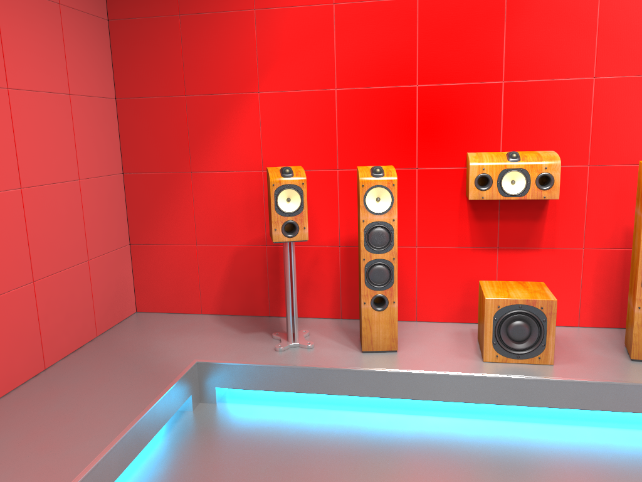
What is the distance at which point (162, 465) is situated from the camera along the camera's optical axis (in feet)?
8.44

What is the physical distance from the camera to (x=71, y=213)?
10.8ft

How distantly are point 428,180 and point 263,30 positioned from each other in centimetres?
139

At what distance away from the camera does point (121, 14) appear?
3619 millimetres

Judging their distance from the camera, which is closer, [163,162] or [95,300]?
[95,300]

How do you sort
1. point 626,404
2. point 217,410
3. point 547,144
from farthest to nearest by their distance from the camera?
point 547,144
point 217,410
point 626,404

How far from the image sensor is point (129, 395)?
2.73 m

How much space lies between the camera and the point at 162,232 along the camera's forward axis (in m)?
3.87

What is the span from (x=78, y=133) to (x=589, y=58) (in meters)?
3.02

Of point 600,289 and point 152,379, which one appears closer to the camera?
point 152,379

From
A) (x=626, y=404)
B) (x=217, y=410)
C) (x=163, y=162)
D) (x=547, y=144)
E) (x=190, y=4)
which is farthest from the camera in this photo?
(x=163, y=162)

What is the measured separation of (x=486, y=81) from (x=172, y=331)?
98.3 inches

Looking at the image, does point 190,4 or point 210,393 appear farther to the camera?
point 190,4

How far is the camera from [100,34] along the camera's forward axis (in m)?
3.56

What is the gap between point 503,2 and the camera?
3.19m

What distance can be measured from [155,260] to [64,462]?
1890 mm

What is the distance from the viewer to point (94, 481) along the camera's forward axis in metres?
2.16

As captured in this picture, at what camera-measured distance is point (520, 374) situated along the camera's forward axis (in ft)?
9.29

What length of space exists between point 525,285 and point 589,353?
502mm

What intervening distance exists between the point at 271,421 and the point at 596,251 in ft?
7.11

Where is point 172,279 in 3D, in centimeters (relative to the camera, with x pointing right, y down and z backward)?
(-105, 27, -393)

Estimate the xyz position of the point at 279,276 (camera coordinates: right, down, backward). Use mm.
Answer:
(-279, 240, -3771)

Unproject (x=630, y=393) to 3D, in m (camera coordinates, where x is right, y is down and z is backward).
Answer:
(1.51, 0.74, -2.71)
